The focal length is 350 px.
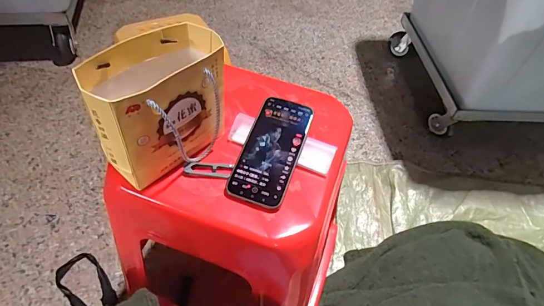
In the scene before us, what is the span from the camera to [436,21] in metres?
1.15

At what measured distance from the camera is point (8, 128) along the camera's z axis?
1.06 meters

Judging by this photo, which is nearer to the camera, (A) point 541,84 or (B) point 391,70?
(A) point 541,84

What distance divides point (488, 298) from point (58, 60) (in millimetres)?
1520

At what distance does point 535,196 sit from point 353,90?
26.14 inches

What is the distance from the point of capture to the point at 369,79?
1368 mm

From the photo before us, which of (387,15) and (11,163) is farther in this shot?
(387,15)

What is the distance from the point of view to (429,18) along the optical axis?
118.1 centimetres

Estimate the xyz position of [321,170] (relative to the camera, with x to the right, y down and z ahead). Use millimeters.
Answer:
(68, 24, 479)

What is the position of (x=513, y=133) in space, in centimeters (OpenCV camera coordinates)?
(84.4, -6.9, 122.2)

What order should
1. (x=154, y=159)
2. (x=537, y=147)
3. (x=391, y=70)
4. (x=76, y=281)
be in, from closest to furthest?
1. (x=154, y=159)
2. (x=76, y=281)
3. (x=537, y=147)
4. (x=391, y=70)

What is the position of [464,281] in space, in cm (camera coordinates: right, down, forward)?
(44.6, 29.8, 81.2)

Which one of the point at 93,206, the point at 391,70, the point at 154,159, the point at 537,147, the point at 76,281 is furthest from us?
the point at 391,70

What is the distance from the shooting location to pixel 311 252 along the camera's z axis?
0.44 meters

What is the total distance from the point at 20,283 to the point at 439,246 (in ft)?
3.25

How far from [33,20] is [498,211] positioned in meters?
1.55

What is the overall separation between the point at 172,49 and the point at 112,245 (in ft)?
2.11

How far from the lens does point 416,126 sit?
3.951ft

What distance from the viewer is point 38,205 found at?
919 millimetres

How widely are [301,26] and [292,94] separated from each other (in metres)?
1.06

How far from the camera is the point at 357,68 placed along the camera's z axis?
140.0 centimetres

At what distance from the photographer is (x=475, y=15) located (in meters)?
0.96

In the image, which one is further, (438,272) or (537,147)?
(537,147)
